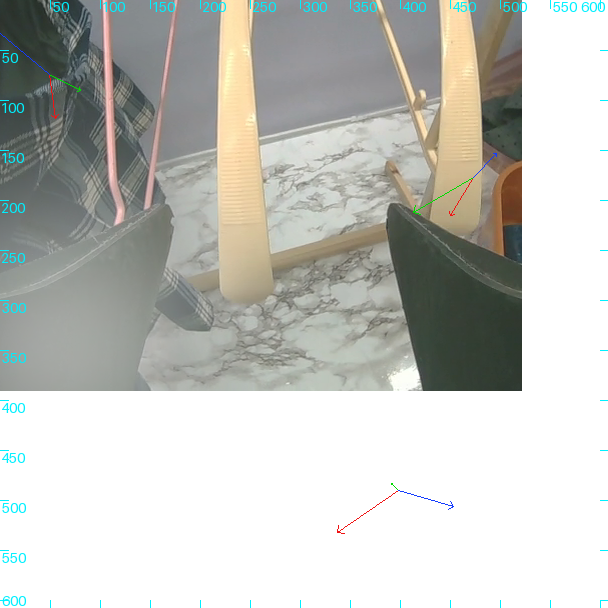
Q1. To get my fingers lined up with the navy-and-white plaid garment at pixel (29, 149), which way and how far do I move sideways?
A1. left: 145 millimetres

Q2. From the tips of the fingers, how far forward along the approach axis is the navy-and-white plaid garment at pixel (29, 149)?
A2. 69 millimetres

